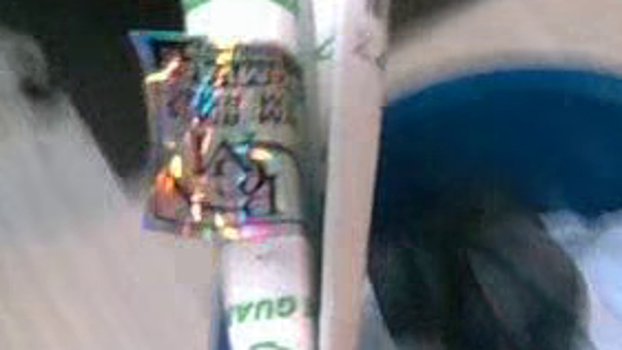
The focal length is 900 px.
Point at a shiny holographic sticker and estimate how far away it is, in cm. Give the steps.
Pixel: (222, 100)
Edge pixels: (219, 43), (219, 238)
Span in the image = 238 − 43 = 195 px
Physical span ≈ 1.9 cm
Depth = focal length × physical span / span in the image = 900 × 1.9 / 195 = 8.8 cm
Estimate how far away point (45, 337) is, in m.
0.759
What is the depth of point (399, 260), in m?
0.556
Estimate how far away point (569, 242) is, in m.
0.534
